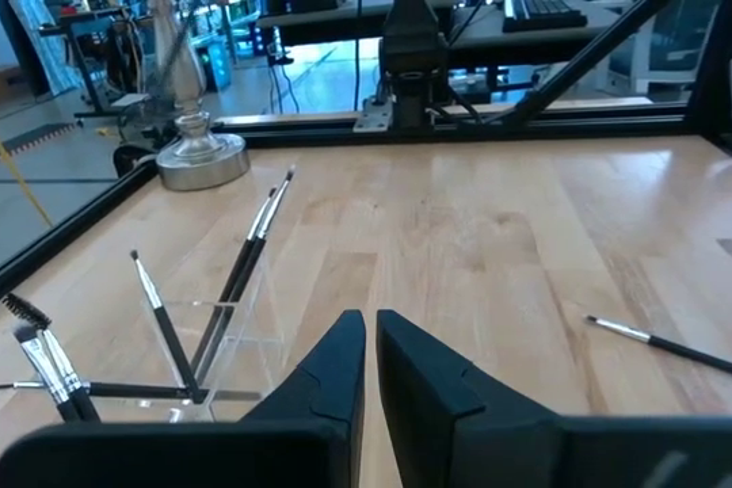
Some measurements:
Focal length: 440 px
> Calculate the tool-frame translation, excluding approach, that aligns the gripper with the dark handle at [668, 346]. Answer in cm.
right by 22.2 centimeters, down by 10.4 centimeters
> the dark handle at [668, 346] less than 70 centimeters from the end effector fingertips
yes
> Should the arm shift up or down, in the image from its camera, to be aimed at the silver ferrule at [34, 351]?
down
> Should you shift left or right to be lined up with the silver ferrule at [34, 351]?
left
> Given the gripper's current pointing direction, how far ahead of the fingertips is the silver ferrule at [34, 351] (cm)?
around 6.5 centimeters
